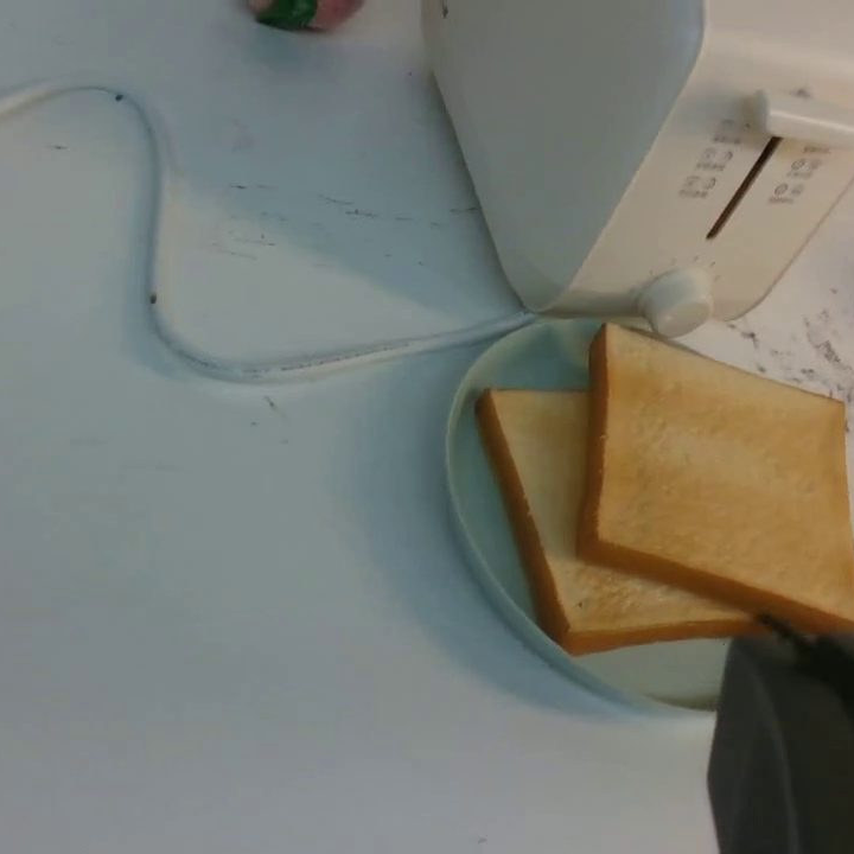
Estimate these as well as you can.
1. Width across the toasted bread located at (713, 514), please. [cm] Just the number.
11.5
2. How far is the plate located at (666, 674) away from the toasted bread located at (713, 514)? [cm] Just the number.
6.6
